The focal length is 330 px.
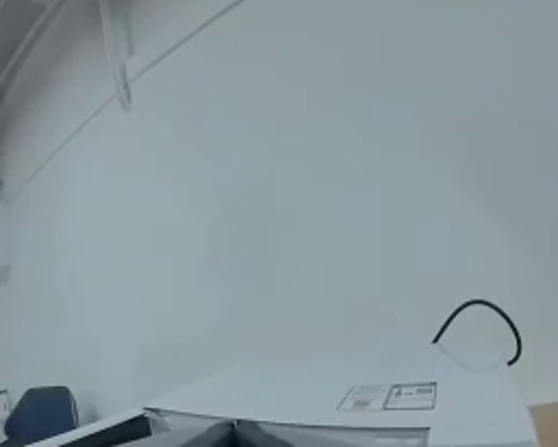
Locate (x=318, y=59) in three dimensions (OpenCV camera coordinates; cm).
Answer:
(11.6, -46.3, 89.3)

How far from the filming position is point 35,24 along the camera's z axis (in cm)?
164.9

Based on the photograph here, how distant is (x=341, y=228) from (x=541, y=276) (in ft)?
1.54

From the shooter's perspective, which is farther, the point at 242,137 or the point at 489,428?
the point at 242,137

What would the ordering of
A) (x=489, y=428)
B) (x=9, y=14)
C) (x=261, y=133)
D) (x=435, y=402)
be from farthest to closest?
(x=9, y=14)
(x=261, y=133)
(x=435, y=402)
(x=489, y=428)

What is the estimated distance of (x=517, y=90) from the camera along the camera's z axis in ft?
2.16

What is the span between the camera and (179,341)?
1.04 m

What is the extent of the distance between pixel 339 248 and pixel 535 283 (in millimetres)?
455

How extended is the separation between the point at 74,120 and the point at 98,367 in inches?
48.80

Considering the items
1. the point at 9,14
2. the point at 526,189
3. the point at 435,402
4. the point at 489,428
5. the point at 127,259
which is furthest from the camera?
the point at 9,14

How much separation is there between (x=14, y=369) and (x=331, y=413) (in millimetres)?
2524

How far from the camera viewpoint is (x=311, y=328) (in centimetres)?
84.0

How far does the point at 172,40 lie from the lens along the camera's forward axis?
3.885ft

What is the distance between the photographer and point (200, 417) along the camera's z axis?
1.032 ft

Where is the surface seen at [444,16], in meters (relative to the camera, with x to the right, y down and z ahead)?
(0.424, -0.528, 0.740)

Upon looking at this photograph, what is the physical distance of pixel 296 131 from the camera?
0.91 metres

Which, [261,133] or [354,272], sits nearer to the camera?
[354,272]

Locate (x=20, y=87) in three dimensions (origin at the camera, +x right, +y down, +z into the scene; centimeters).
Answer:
(-185.5, -105.2, 191.5)

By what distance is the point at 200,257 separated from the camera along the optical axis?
1.03 metres

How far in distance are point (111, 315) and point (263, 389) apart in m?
1.10

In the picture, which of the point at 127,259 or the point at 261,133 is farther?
the point at 127,259

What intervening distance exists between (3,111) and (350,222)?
282.3 centimetres

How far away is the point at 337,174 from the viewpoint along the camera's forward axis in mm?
846
